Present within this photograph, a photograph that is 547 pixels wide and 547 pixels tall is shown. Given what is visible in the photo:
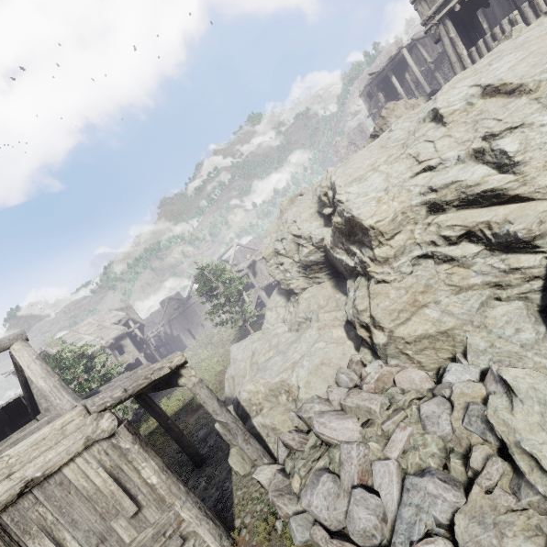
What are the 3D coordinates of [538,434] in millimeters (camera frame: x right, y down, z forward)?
(3971, 2416, 4373)

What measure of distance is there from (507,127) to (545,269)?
2.97m

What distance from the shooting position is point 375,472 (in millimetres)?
5418

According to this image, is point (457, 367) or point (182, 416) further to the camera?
point (182, 416)

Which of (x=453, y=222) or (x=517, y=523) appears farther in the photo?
(x=453, y=222)

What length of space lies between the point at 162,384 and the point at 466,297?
836cm

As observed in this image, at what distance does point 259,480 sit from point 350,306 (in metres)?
5.45

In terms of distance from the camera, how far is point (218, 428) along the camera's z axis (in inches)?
450

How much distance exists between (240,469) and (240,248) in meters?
46.5

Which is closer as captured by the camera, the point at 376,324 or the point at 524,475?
the point at 524,475

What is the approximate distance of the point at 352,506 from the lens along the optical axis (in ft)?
16.4

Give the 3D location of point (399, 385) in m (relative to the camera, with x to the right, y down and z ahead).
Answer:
(2.97, 2.62, 6.87)

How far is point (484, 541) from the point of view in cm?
394

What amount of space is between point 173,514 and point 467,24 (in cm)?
2197

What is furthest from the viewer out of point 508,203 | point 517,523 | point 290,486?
point 290,486

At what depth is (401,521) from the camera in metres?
4.58

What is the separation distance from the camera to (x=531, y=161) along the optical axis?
5.81m

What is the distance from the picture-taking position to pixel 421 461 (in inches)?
205

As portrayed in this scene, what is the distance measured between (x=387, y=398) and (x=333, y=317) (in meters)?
5.20

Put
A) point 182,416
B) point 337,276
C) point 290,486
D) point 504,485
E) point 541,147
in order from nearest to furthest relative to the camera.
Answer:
point 504,485 < point 541,147 < point 290,486 < point 337,276 < point 182,416

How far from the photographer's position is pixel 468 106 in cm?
703

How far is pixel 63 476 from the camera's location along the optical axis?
18.9 ft

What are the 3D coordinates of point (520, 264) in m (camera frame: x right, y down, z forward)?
(5.05, -0.18, 5.98)
